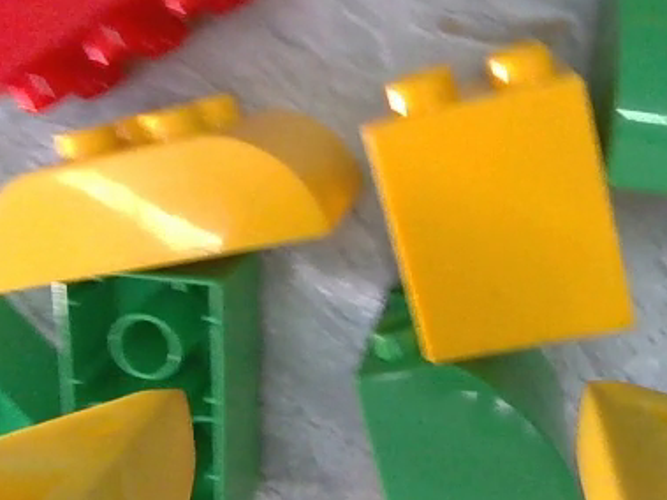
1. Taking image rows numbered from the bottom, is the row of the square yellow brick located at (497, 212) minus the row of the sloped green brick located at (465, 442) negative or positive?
positive
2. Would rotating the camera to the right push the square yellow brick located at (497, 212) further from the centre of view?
no
